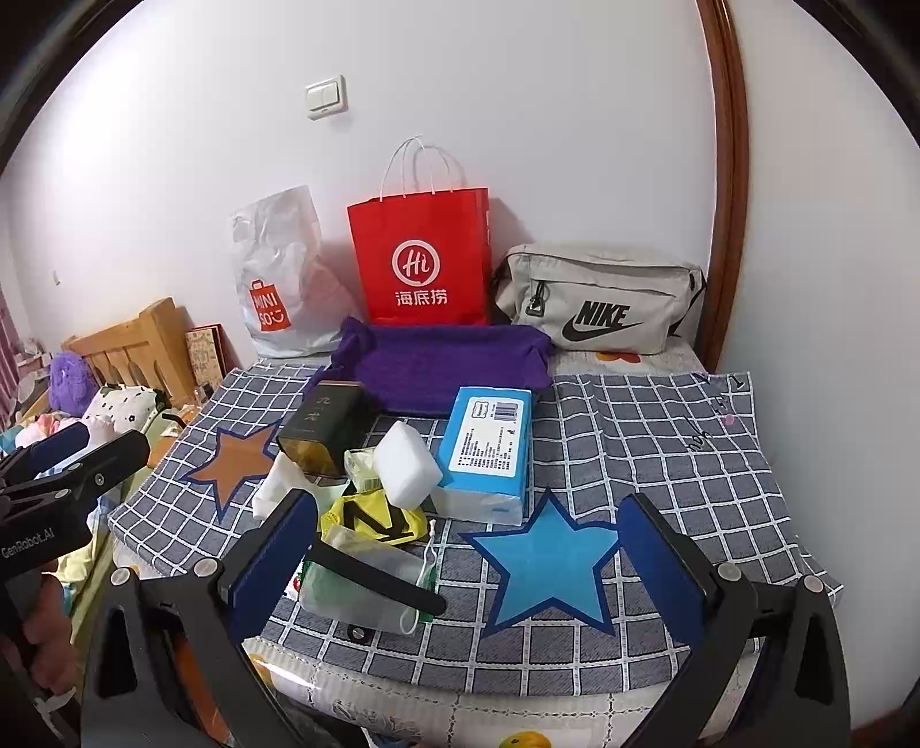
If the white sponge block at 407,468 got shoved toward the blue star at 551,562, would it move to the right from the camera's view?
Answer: yes
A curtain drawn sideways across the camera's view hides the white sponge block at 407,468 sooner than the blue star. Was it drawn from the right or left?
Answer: left
